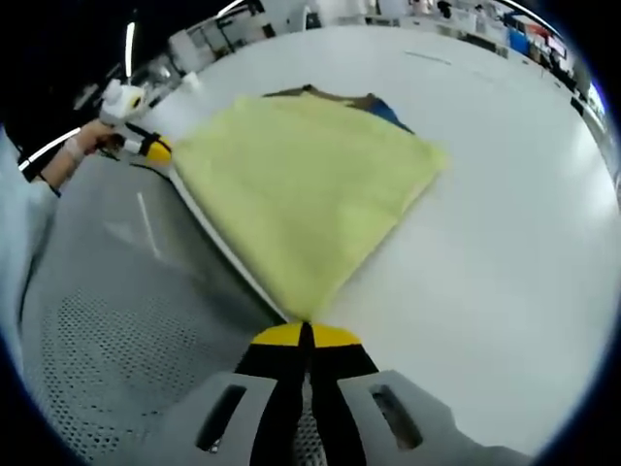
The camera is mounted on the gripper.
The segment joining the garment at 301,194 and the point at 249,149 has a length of 10.9 centimetres.
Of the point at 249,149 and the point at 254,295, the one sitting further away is the point at 249,149.
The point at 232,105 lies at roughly 31.9 centimetres from the camera.
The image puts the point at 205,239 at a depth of 19.5 centimetres.
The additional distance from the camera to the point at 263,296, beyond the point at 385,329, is 3.8 centimetres.
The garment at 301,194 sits 16.8 centimetres from the camera.
